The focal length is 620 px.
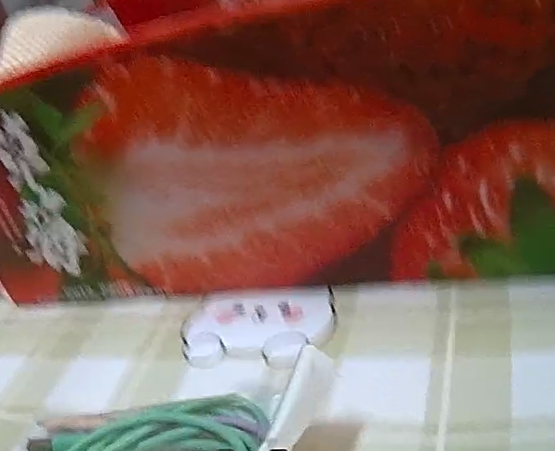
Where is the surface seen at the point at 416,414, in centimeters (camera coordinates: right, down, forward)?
(4.8, 6.4, 20.3)

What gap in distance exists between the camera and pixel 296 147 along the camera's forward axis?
24.0 centimetres

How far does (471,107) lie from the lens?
213mm

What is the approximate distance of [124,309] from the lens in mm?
307

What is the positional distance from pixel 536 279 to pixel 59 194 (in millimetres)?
216

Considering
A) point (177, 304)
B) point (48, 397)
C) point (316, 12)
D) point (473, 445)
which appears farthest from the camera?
point (177, 304)

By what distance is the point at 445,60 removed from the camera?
0.206 metres

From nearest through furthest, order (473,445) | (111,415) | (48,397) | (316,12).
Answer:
(473,445) → (316,12) → (111,415) → (48,397)

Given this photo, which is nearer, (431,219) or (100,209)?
(431,219)

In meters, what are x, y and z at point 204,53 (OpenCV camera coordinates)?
(-0.026, -0.065, 0.227)

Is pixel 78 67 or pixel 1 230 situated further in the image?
pixel 1 230

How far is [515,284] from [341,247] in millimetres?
75

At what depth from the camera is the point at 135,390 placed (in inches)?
9.96

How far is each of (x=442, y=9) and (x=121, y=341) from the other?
202 mm

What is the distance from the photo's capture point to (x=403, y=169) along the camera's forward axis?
233 millimetres

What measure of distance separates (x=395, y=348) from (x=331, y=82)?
103mm

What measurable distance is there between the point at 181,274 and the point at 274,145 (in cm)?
8.5

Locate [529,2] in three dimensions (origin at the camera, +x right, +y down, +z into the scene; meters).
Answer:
(0.083, -0.076, 0.187)

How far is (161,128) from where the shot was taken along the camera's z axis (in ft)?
0.816

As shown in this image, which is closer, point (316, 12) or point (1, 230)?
point (316, 12)

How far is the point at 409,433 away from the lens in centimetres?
19.7

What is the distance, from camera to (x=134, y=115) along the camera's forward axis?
0.249 m

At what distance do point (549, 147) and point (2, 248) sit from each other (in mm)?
270
